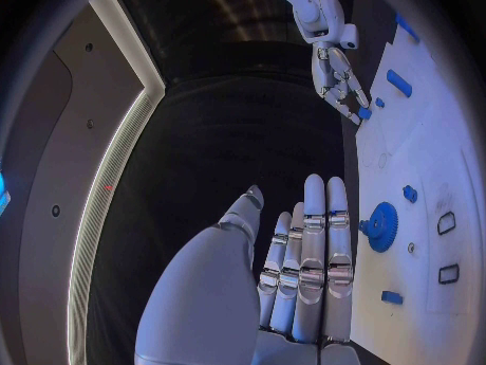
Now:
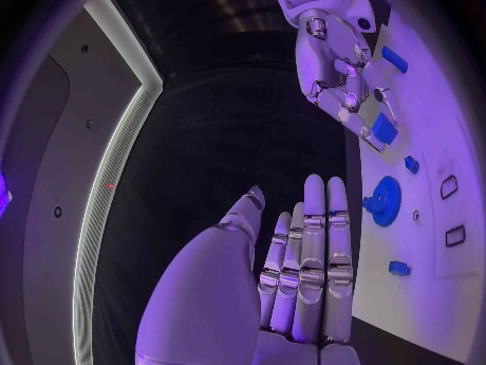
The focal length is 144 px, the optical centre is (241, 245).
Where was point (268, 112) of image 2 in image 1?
[268, 122]
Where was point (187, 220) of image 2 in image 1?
[185, 228]
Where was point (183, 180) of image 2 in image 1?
[181, 187]
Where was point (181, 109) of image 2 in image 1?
[182, 114]
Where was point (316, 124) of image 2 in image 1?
[316, 135]
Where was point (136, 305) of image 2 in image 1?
[132, 309]
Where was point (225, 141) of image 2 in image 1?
[224, 149]
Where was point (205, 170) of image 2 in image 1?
[204, 178]
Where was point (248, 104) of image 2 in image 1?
[249, 112]
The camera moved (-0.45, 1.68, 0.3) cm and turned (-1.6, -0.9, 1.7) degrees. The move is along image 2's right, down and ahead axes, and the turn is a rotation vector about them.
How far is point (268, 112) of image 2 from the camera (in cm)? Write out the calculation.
In image 1: (268, 122)
Lens distortion: too large to triangulate
Estimated depth ~ 60.2 cm
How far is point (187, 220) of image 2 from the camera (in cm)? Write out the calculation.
In image 1: (185, 228)
Lens distortion: small
Without the rotation = (185, 228) rotated by (1.6, 0.9, -1.7) degrees = (187, 226)
Shift in y = 226 - 220 = 6 px, too small to triangulate
Estimated depth ~ 62.1 cm
